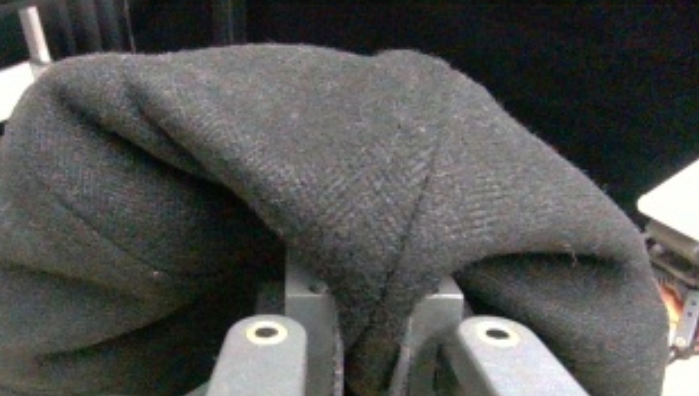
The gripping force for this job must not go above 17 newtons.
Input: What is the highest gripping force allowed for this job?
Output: The highest gripping force allowed is 17 newtons.
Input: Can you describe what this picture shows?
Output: A gripper with two grey jaws is pinching a large, folded dark grey item against a mostly black background, with some pale objects at the edges.
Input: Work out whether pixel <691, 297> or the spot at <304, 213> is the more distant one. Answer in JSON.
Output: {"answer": "pixel <691, 297>"}
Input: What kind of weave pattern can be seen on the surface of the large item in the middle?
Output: A herringbone or zigzag weave
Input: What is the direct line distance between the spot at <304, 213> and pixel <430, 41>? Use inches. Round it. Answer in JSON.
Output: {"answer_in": 52}
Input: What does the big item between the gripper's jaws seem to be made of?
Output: It seems to be made of a thick, woolly fabric.
